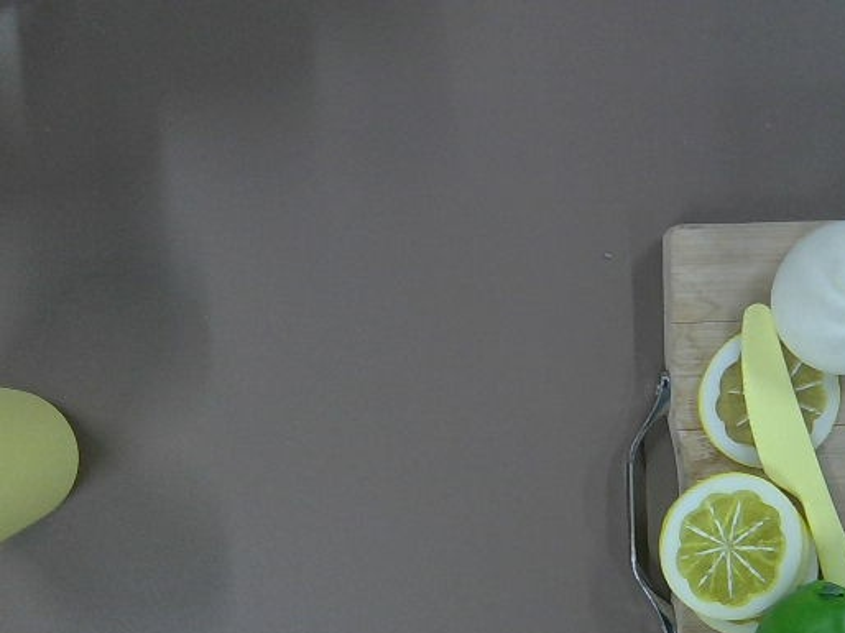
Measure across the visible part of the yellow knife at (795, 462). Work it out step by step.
Actual span ≈ 2.2 cm
Edge pixels: (767, 473), (816, 455)
Apparent span = sqrt((816 - 767)^2 + (473 - 455)^2) = 52 px
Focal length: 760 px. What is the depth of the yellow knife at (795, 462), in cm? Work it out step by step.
Depth = focal length * actual span / apparent span = 760 * 2.2 / 52 = 32.2 cm
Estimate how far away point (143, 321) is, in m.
0.328
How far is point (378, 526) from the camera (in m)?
0.333
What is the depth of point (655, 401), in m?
0.334
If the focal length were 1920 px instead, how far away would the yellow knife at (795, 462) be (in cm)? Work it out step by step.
Depth = focal length * actual span / apparent span = 1920 * 2.2 / 52 = 81.2 cm
